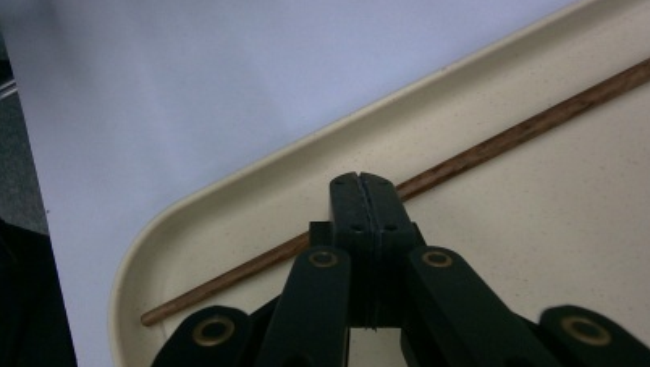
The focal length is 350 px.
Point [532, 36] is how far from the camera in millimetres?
About 118 mm.
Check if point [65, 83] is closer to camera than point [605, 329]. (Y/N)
N.
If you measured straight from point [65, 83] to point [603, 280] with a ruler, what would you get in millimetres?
About 216 mm.
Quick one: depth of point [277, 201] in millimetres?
About 123 mm.
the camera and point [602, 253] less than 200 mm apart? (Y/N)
Y.
